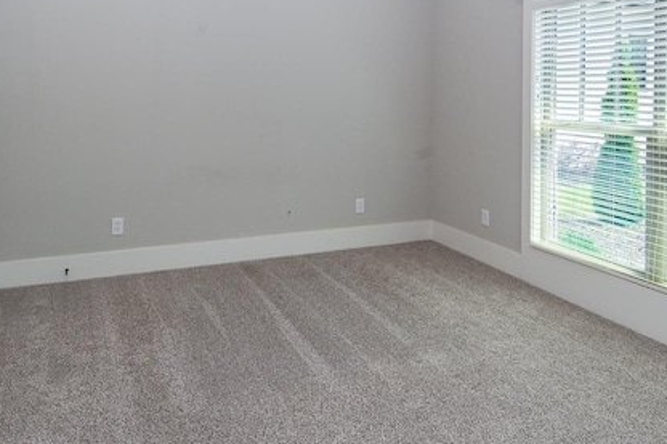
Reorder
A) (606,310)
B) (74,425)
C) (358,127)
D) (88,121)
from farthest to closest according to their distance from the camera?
1. (358,127)
2. (88,121)
3. (606,310)
4. (74,425)

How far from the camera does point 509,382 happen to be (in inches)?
109

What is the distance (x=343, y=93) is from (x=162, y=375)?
2867mm

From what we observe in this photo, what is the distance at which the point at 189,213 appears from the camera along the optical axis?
4537mm

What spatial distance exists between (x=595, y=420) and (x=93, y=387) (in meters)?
2.10

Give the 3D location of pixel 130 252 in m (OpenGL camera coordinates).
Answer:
(-1.45, -0.21, -4.39)

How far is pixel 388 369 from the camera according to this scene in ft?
9.46

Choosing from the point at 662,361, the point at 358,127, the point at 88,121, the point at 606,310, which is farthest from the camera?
the point at 358,127

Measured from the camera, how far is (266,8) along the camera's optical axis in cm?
455

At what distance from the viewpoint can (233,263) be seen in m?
4.66

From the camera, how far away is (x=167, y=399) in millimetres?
2596

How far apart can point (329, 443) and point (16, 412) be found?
1265 millimetres

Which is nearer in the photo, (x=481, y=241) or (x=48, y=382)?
(x=48, y=382)

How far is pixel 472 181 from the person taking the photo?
477 cm

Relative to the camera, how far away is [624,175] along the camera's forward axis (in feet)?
11.2

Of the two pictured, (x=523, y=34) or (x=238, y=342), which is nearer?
(x=238, y=342)

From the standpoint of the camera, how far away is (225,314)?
3.59m

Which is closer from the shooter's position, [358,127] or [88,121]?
[88,121]

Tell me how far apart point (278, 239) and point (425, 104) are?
5.66 feet

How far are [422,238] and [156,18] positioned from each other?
280 centimetres

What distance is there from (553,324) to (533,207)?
95cm

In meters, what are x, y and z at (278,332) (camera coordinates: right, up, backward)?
(-0.30, -0.60, -3.33)

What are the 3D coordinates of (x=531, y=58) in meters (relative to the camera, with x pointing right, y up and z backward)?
(1.31, 1.09, -3.99)
